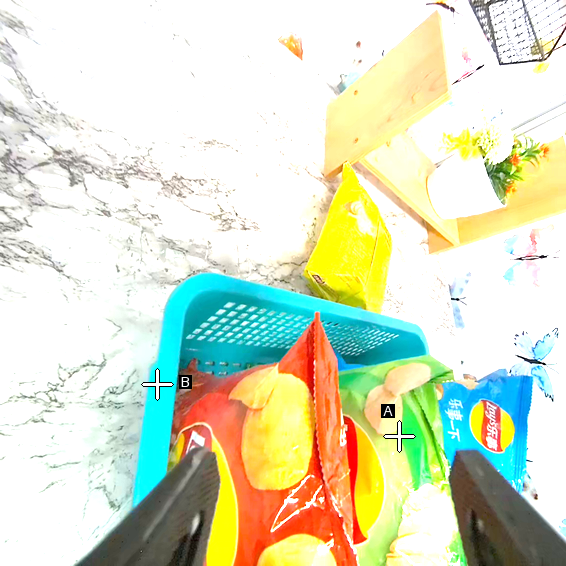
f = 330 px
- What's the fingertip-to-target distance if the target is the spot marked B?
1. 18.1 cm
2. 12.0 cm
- 2
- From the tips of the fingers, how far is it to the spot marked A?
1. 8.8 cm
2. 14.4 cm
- 2
